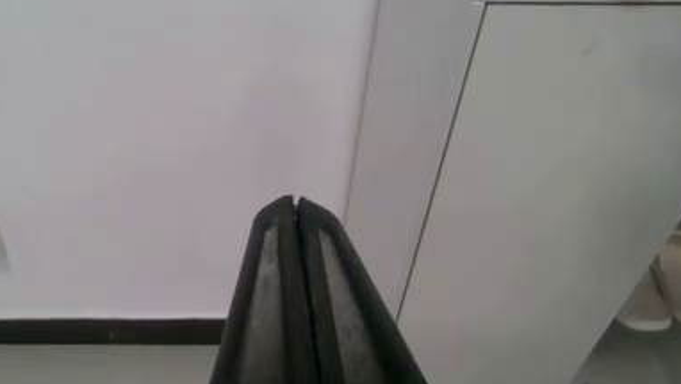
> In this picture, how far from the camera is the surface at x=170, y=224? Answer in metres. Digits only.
0.93
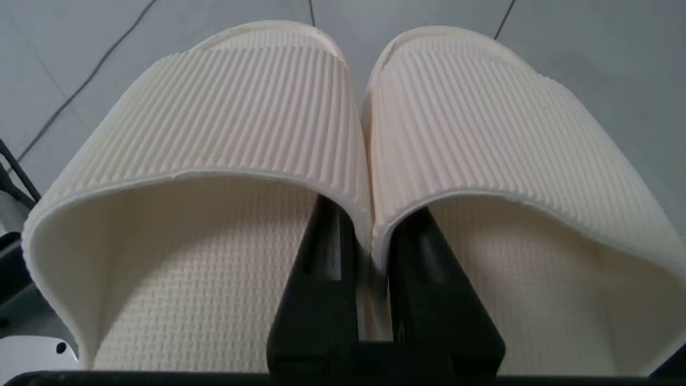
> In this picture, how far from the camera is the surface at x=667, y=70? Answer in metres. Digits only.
0.33
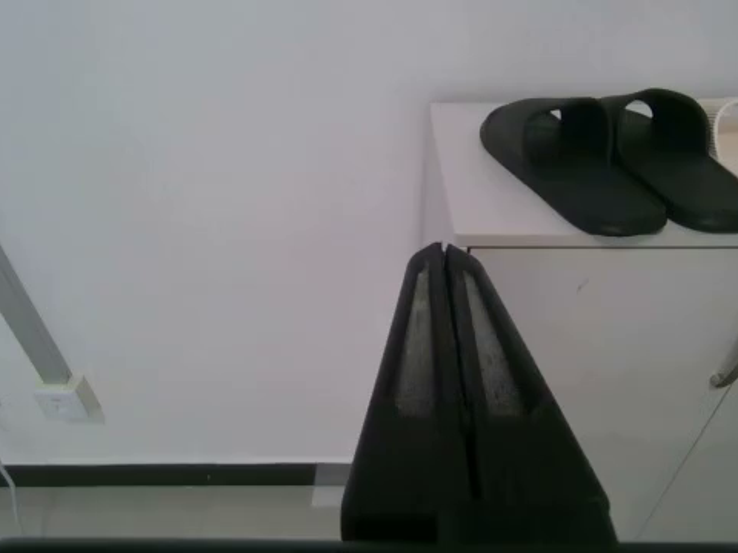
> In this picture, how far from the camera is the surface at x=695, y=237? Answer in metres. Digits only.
0.35
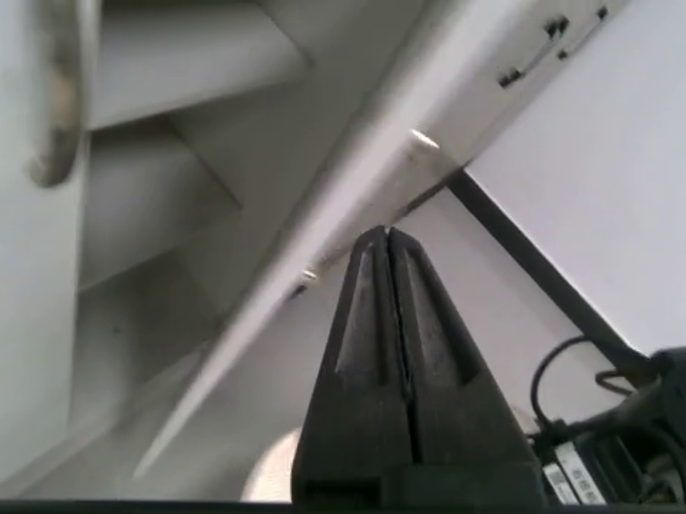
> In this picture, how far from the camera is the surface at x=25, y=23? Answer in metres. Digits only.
0.16
